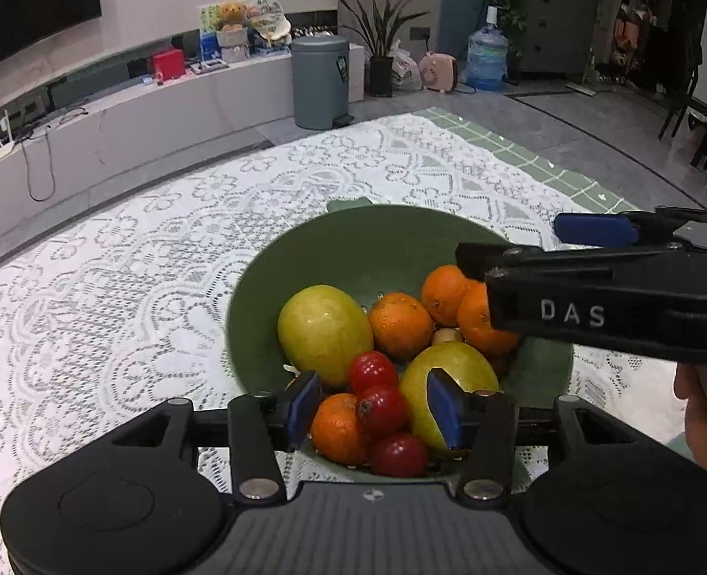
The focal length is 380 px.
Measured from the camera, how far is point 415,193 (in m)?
0.436

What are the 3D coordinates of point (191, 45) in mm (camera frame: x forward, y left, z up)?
(1407, 774, 1124)

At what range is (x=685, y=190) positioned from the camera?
1420 millimetres

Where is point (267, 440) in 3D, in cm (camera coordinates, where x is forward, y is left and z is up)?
(7.8, 1.9, -3.4)

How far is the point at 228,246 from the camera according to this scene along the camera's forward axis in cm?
36.9

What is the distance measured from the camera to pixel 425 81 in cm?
199.1

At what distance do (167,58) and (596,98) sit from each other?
3.114 m

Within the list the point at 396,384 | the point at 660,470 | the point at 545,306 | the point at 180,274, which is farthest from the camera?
the point at 180,274

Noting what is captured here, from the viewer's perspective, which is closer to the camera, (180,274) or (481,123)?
(180,274)

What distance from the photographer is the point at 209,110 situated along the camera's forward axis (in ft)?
4.651

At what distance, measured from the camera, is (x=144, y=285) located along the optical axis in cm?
33.0

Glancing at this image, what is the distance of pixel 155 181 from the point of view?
4.246 ft

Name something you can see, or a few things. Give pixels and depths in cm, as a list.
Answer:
- green bowl (350, 247): 27.6 cm
- fruits (370, 355): 21.4 cm

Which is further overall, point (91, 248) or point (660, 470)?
point (91, 248)

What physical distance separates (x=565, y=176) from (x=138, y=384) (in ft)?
1.919

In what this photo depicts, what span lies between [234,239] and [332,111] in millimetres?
1353

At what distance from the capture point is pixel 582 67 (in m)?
2.556

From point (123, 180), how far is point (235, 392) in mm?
1456
